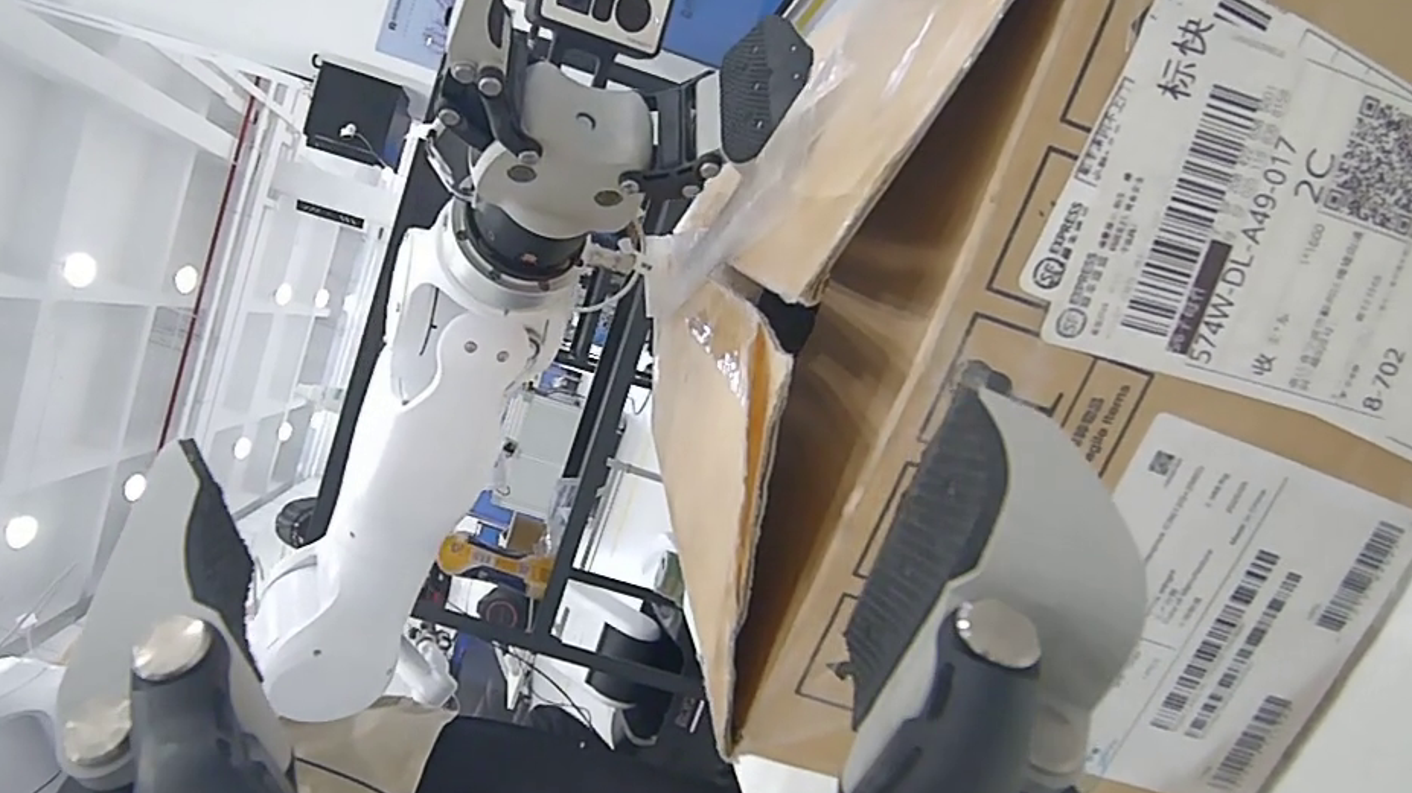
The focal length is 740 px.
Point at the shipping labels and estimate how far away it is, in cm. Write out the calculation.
Pixel: (1309, 171)
Endpoints: (1219, 390), (1380, 68)
Apparent size = sqrt((1380 - 1219)**2 + (390 - 68)**2) = 360 px
True size ~ 8.2 cm
Distance from the camera = focal length * true size / apparent size = 740 * 8.2 / 360 = 16.9 cm
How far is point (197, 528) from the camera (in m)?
0.09
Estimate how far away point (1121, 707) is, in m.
0.20
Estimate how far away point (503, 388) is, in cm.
41.5
